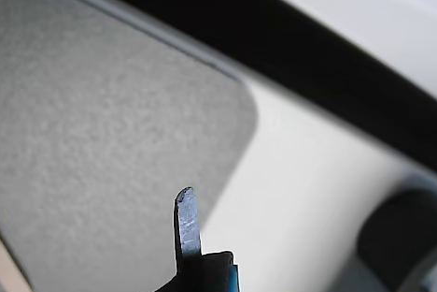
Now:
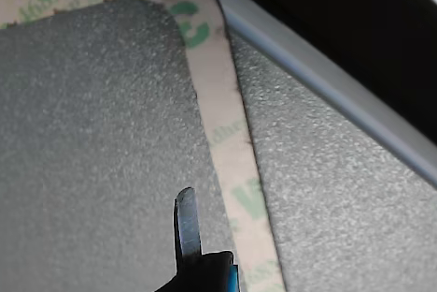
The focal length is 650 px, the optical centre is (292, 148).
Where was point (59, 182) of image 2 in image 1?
out of view
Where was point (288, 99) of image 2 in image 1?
out of view
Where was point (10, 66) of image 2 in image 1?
out of view
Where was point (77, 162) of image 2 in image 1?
out of view
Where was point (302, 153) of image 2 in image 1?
out of view
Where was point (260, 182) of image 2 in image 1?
out of view
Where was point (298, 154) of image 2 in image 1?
out of view
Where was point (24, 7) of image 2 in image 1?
out of view
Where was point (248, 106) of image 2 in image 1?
out of view
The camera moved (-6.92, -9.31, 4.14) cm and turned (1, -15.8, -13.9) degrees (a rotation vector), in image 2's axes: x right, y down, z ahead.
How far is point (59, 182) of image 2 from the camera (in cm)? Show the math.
In image 1: out of view, so can't triangulate
Estimated depth ≈ 17.7 cm
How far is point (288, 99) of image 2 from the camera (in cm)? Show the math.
In image 1: out of view, so can't triangulate
Estimated depth ≈ 17.0 cm
